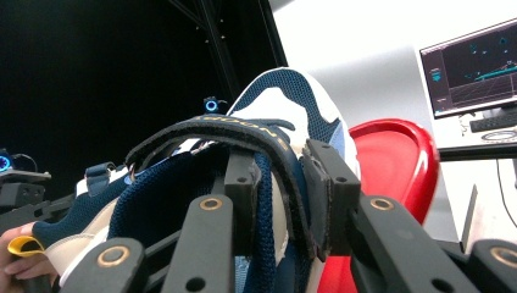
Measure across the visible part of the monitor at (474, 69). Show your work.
Actual span ≈ 35.3 cm
Endpoints: (467, 34), (482, 109)
Span in the image = √((482 - 467)² + (109 - 34)²) = 76 px
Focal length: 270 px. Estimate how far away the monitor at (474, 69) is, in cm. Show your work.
Distance = focal length · actual span / span in the image = 270 · 35.3 / 76 = 125.4 cm
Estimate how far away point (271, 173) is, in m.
0.087
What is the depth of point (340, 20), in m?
1.499
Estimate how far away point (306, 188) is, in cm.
9.3
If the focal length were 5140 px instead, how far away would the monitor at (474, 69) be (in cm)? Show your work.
Distance = focal length · actual span / span in the image = 5140 · 35.3 / 76 = 2387.4 cm
